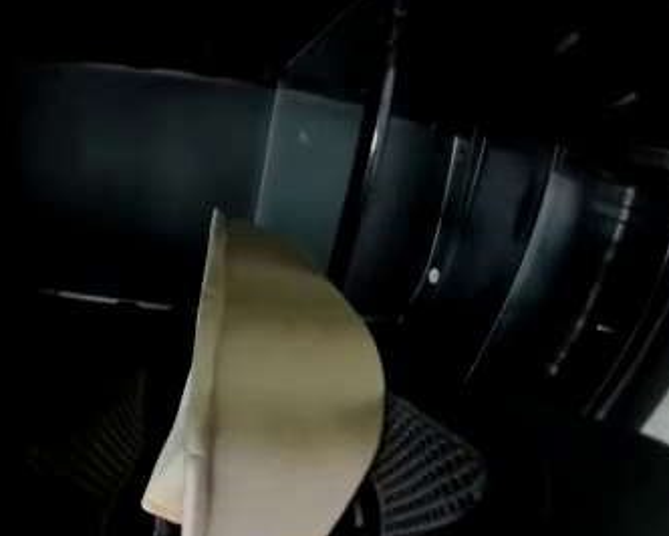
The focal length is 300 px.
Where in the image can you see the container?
(279, 412)

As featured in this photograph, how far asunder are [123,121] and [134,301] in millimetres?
223

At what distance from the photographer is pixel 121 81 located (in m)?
0.22

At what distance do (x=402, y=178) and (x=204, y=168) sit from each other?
24.6 centimetres

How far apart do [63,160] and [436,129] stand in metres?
0.45

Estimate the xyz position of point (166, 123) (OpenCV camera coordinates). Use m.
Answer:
(-0.170, -0.150, 0.261)

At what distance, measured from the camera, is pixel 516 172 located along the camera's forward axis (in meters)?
0.34

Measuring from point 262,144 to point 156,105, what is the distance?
4.86 inches

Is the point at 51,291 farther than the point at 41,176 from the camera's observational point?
Yes

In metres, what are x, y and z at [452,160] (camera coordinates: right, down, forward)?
(0.163, -0.139, 0.400)

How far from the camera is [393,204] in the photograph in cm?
40.2

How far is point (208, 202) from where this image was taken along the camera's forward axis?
0.31m

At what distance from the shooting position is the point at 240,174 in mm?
313

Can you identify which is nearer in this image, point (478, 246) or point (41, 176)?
point (41, 176)

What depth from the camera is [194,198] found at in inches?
12.06

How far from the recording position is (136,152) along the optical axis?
0.26 metres

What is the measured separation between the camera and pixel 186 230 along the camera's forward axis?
1.047ft
